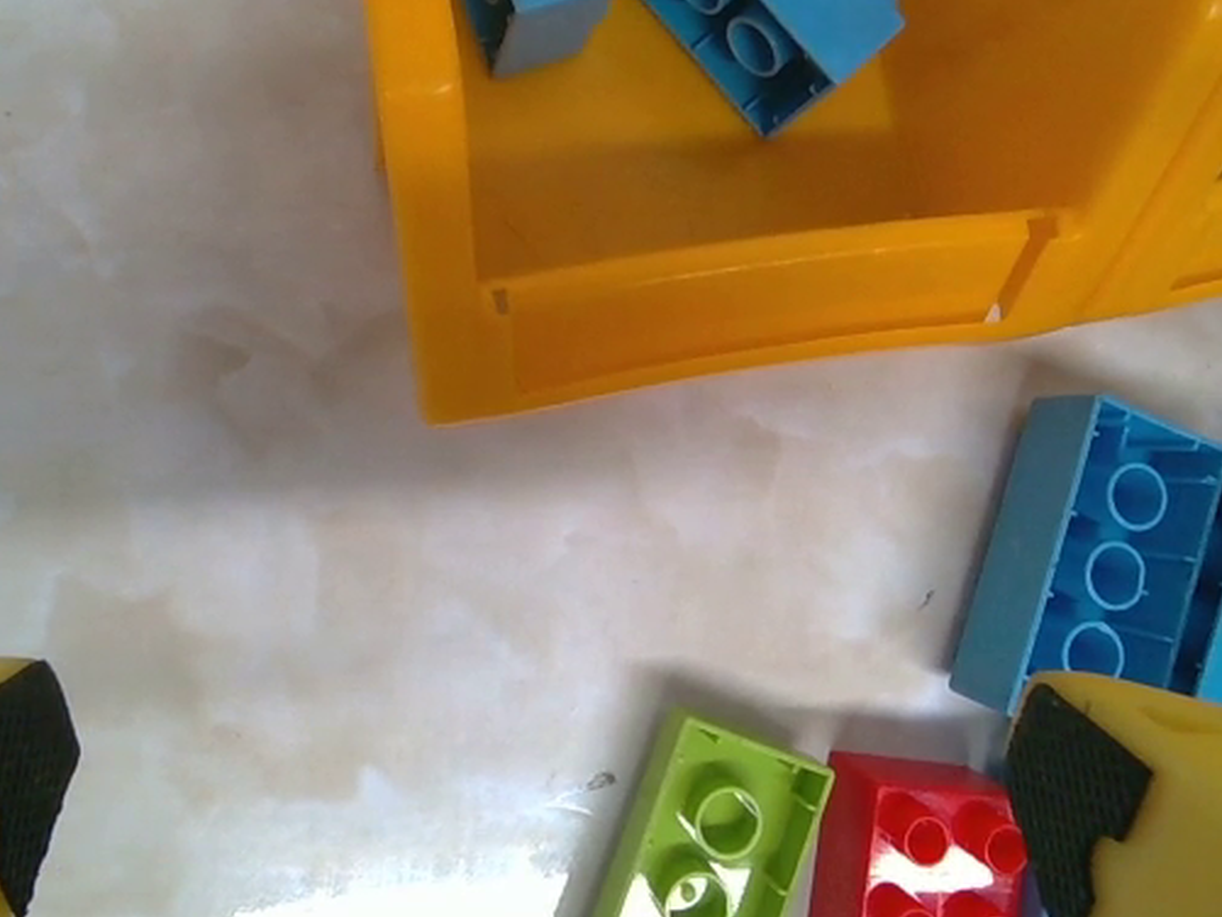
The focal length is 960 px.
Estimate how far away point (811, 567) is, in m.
0.196
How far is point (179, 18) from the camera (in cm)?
18.4
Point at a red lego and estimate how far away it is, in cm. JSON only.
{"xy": [920, 857], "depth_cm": 17.4}
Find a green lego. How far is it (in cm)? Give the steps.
Pixel: (725, 813)
Opposite edges: (627, 823), (794, 886)
Size in the image = √((794 − 627)² + (886 − 823)²) = 178 px
Physical size ≈ 3.4 cm
Distance from the camera = focal length × physical size ÷ size in the image = 960 × 3.4 ÷ 178 = 18.3 cm
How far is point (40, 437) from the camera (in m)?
0.174
